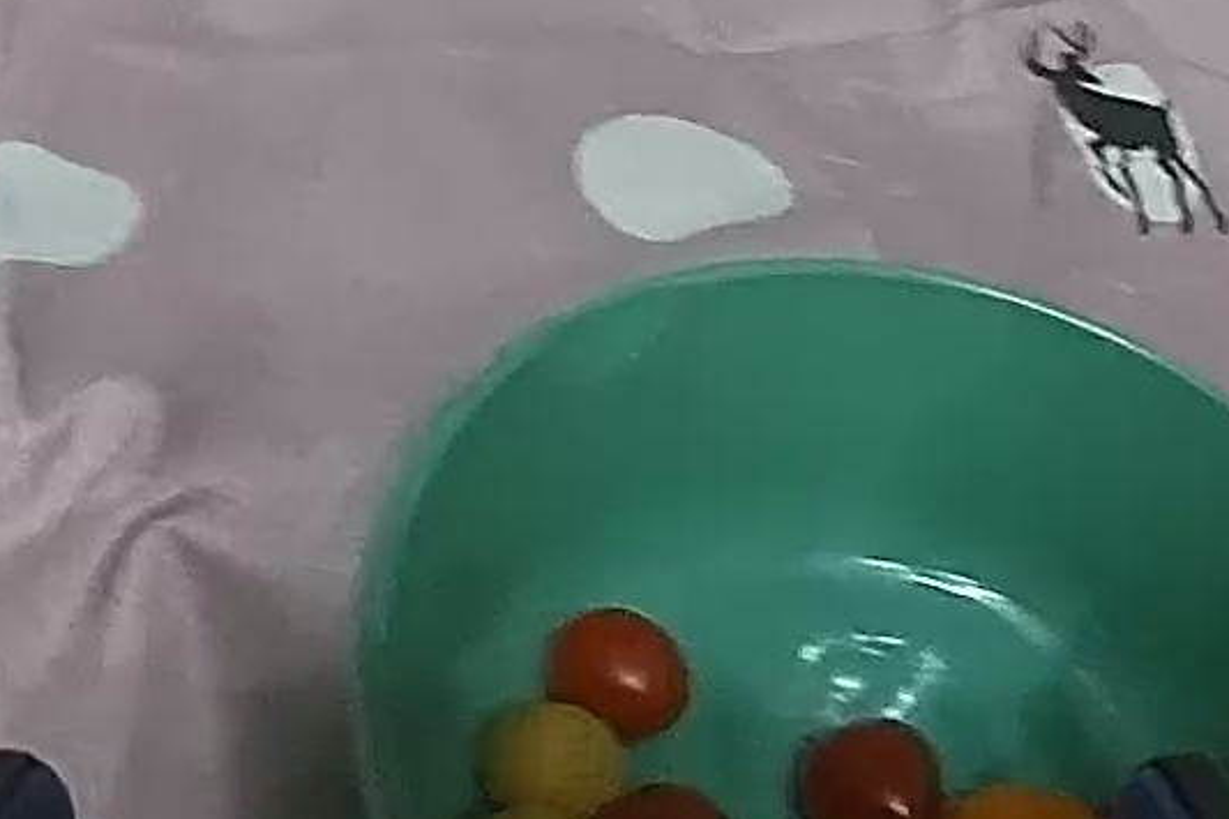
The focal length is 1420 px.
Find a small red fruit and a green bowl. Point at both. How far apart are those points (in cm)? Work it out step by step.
Small red fruit: at (865, 787), depth: about 25.9 cm
Green bowl: at (879, 494), depth: about 30.8 cm
Offset across the image: about 5.4 cm
Depth offset = 30.8 - 25.9 = 4.9 cm
Total distance = sqrt(offset across the image^2 + depth offset^2) = sqrt(5.4^2 + 4.9^2) = 7.3 cm
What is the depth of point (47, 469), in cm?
27.1
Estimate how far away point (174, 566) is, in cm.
25.7
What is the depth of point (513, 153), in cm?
42.2
